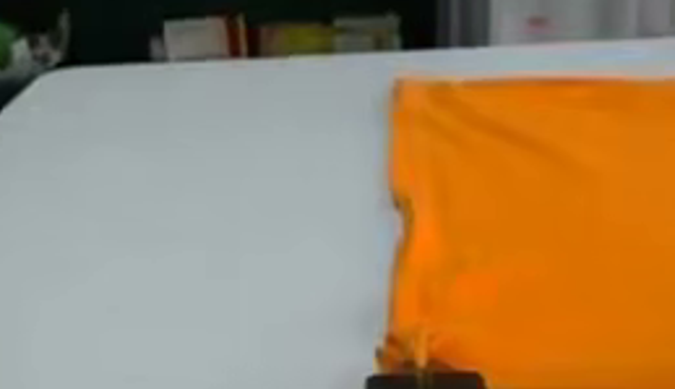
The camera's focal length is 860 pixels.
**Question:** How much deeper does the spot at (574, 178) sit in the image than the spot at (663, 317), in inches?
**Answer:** 4.9in

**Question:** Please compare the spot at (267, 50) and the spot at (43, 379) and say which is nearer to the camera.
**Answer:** the spot at (43, 379)

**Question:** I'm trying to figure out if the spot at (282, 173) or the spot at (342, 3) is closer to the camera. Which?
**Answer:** the spot at (282, 173)

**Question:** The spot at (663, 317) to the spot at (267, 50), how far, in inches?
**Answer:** 65.6in

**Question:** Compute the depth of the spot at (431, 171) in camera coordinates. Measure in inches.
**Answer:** 18.6in

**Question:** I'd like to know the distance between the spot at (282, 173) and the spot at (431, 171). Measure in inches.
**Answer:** 3.4in

